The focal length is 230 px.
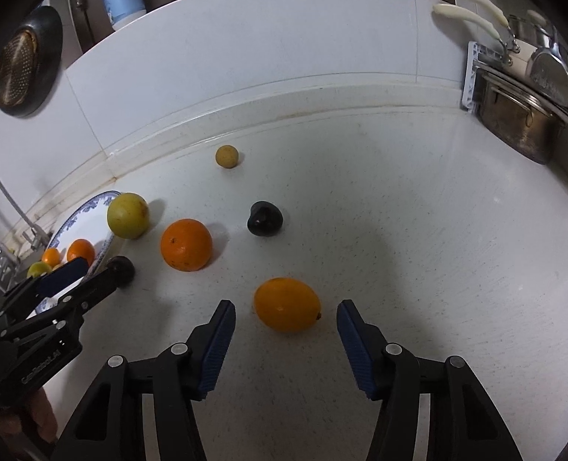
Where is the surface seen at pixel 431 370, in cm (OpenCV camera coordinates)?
(5.4, 5.0, 6.0)

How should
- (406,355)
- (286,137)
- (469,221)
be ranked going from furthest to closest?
(286,137) > (469,221) > (406,355)

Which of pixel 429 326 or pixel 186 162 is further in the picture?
pixel 186 162

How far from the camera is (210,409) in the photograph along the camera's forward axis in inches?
4.01

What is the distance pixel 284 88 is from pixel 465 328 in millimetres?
364

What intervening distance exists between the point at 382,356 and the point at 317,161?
0.209 meters

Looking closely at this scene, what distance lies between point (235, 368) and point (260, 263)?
3.01 inches

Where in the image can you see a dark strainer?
(25,61)

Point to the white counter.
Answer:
(413, 247)

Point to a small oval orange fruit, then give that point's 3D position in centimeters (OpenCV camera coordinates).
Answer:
[287, 304], at (0.2, 3.9, 11.6)

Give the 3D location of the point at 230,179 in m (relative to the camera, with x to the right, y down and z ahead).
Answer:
(-0.059, -0.056, 0.245)

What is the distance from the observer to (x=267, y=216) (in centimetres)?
16.8

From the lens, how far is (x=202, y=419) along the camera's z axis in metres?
0.097

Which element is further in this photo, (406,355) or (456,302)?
(456,302)

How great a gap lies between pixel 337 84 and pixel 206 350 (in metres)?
0.379

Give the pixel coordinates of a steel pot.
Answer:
(517, 117)

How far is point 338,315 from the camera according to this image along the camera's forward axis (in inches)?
4.11

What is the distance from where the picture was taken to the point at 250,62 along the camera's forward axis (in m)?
0.267

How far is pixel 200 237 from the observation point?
157mm

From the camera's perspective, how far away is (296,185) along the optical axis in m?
0.218

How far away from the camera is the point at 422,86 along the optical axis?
12.00 inches
